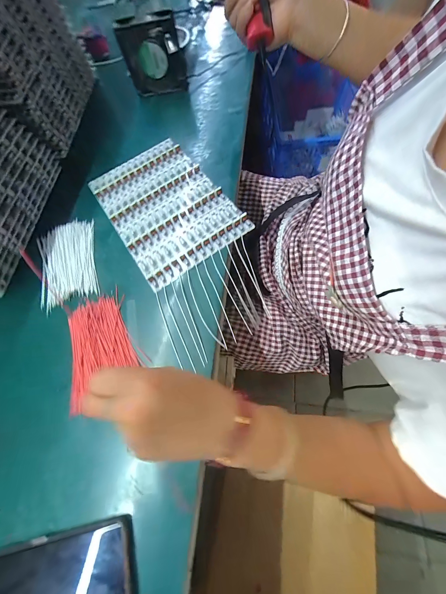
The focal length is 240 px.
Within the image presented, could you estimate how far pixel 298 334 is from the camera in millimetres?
439

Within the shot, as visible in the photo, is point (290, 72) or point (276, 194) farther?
point (290, 72)

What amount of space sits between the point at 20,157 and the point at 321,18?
1.675 feet

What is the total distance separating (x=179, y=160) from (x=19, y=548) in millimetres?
605

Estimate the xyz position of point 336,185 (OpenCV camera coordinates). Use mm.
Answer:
(116, -114, 246)

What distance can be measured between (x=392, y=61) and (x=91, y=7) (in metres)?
0.879

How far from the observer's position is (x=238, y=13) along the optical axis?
0.314 metres

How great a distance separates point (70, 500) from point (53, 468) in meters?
0.045

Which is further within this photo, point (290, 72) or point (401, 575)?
point (290, 72)

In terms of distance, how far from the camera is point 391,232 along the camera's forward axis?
0.665 feet

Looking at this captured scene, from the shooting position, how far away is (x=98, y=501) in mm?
282

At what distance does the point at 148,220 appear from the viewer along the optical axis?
1.392 feet

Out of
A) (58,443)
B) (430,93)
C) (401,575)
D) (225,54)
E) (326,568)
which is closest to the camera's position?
(430,93)

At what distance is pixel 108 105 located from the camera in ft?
2.027

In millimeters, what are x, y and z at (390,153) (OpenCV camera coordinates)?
(143, -123, 206)

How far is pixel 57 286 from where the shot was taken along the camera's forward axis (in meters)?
0.389

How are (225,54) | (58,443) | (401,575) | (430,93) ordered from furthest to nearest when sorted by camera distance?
(401,575)
(225,54)
(58,443)
(430,93)

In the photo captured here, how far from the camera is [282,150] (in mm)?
962

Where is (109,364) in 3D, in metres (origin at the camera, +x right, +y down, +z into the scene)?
(-0.156, 0.092, 0.330)

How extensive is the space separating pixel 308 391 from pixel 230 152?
82.9cm

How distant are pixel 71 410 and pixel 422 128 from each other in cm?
47.2

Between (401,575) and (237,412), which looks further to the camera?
(401,575)

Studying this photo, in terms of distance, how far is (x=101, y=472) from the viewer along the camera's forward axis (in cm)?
29.6
